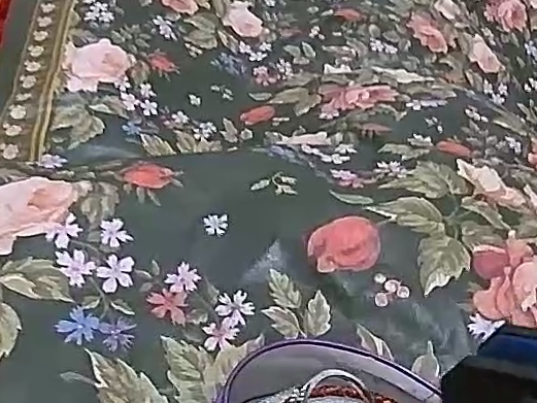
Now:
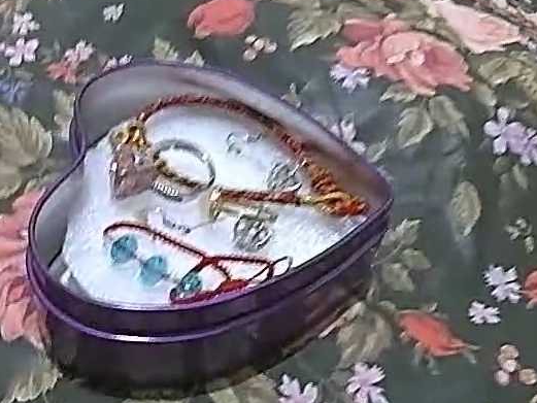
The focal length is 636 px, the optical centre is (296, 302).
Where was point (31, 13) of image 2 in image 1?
[120, 219]
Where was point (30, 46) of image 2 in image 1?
[124, 266]
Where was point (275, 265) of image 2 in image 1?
out of view
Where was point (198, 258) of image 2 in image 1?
out of view
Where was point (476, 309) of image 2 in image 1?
out of view
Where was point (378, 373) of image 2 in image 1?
out of view
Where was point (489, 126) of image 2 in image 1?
out of view
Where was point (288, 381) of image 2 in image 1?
out of view
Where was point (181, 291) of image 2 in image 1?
out of view
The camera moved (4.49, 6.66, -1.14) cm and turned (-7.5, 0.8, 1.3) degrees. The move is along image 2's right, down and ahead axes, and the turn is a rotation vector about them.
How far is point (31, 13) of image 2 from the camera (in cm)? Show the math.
Same point in image 1: (120, 219)
Lens distortion: too large to triangulate
Estimated depth ≈ 24.3 cm
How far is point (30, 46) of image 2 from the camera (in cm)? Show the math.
Same point in image 1: (124, 266)
Lens distortion: too large to triangulate
Estimated depth ≈ 23.5 cm
